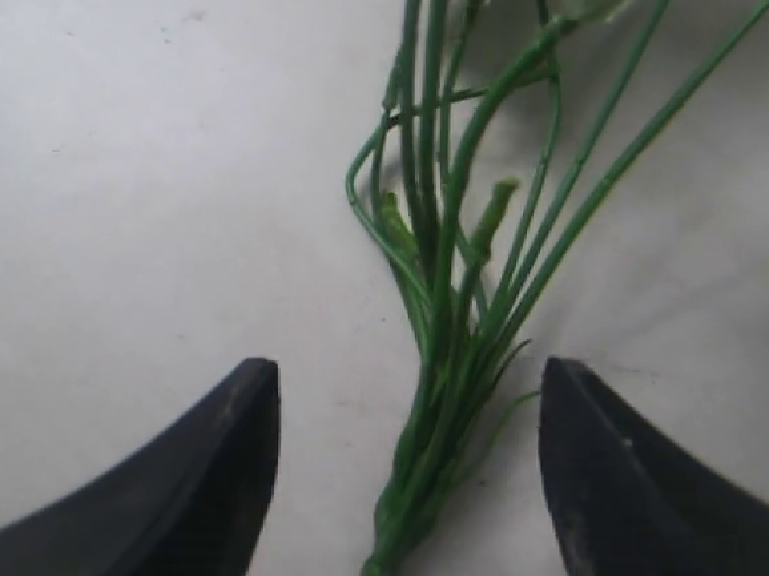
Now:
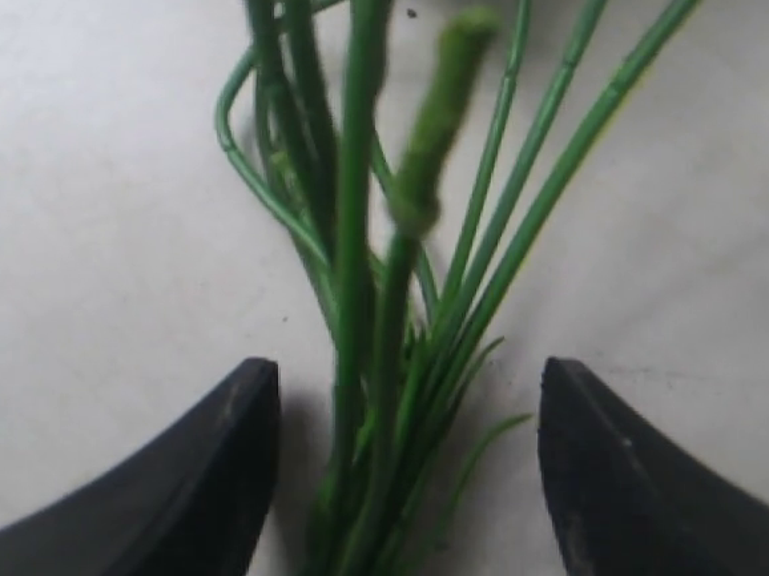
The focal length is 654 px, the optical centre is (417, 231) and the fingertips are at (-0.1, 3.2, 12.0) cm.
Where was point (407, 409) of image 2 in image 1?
[463, 380]
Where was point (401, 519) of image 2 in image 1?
[456, 449]
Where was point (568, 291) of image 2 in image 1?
[582, 309]
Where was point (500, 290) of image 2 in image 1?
[527, 307]
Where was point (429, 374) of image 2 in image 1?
[478, 359]
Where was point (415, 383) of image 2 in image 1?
[469, 364]
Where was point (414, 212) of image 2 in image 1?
[479, 257]
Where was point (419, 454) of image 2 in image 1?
[470, 408]
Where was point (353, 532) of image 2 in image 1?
[423, 457]
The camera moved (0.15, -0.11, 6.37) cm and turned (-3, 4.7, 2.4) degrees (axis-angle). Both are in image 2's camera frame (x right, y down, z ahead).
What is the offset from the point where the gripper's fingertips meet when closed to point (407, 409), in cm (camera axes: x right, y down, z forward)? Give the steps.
Match in image 1: (463, 380)
Lens distortion: small
With the camera's turn undone = (463, 380) rotated by (3, -4.7, -2.4) degrees = (414, 343)
Disparity in y = 343 - 409 = -66 px
Pixels from centre = 343 - 231 = 112 px
Depth = (focal length · move down - pixels from centre · move ahead) / disparity = (654 · (-0.11) - 112 · 6.37) / (-66) = (-71.94 - 713.44) / (-66) = -785.38 / (-66) = 11.9 cm
Right of the camera = (x - centre x) · depth / focal length = (407 - 417) · 11.9 / 654 = -0.2 cm
Down from the camera = (y - centre y) · depth / focal length = (409 - 231) · 11.9 / 654 = 3.2 cm
From the fingertips = (right, down, depth) - fingertips = (-0.2, 3.2, 11.9) - (-0.1, 3.2, 12.0) = (-0.1, 0.0, -0.1) cm
Would closing now pinch that exact spot? yes
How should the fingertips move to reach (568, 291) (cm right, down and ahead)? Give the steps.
Match in image 1: (582, 309)
Lens distortion: small
With the camera's turn undone = (582, 309) rotated by (3, -4.7, -2.4) degrees = (528, 268)
Disparity in x = 528 - 568 = -40 px
Pixels from centre = 528 - 417 = 111 px
Depth = (focal length · move right - pixels from centre · move ahead) / disparity = (654 · 0.15 - 111 · 6.37) / (-40) = (98.1 - 707.07) / (-40) = -608.97 / (-40) = 15.2 cm
Right of the camera = (x - centre x) · depth / focal length = (568 - 417) · 15.2 / 654 = 3.5 cm
Down from the camera = (y - centre y) · depth / focal length = (291 - 231) · 15.2 / 654 = 1.4 cm
From the fingertips = (right, down, depth) - fingertips = (3.5, 1.4, 15.2) - (-0.1, 3.2, 12.0) = (3.6, -1.8, 3.2) cm
Would closing now pinch that exact spot? no
